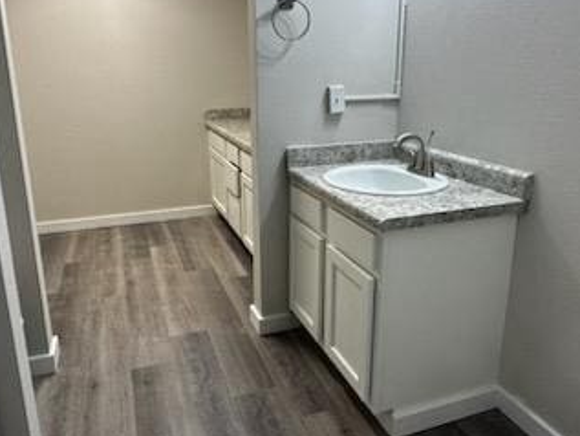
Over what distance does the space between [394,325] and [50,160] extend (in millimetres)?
3062

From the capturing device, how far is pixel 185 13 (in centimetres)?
353

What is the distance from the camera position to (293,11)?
1911mm

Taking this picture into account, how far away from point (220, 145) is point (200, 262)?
0.91 m

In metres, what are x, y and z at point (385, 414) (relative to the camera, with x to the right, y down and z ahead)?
(0.33, 0.70, 1.74)

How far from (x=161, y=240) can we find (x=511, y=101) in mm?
2668

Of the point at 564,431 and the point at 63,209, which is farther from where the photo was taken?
the point at 63,209

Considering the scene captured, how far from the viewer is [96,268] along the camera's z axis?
10.1ft

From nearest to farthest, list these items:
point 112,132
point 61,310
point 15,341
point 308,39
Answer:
point 15,341
point 308,39
point 61,310
point 112,132

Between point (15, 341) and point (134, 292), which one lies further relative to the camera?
point (134, 292)

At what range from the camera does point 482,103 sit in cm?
173

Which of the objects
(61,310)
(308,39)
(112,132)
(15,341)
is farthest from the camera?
(112,132)

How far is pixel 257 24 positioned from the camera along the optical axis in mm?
1858

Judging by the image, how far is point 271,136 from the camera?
204 centimetres

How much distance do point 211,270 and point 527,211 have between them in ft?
6.52

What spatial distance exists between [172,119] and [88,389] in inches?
93.6

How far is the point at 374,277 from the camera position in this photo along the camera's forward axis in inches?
60.8

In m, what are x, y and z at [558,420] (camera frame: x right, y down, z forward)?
(0.89, 0.66, 1.64)

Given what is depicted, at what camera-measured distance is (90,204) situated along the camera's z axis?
147 inches

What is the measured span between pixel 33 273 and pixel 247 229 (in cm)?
139

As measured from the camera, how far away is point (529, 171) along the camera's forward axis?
1600mm

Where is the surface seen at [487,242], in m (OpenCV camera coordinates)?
(0.69, 0.08, 1.65)
